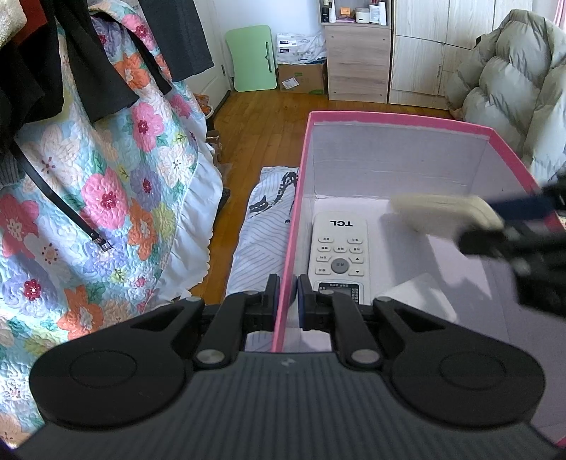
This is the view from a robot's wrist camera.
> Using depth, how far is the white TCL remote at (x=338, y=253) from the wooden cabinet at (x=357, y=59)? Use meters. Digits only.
1.765
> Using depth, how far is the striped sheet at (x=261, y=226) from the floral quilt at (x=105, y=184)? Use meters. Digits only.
0.479
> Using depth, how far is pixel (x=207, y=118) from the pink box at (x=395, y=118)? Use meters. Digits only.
1.347
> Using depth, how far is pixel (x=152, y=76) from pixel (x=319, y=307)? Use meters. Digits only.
0.921
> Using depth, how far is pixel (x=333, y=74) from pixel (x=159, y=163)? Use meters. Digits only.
1.407
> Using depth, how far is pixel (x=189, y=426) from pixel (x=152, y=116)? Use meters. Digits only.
0.918
